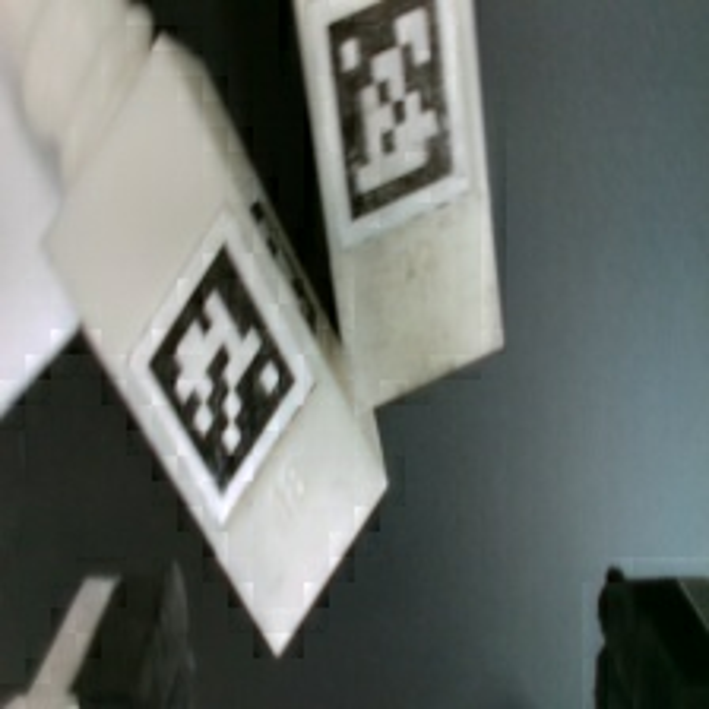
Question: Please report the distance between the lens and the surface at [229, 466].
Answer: 94 mm

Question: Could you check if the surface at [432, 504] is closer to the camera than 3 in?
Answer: no

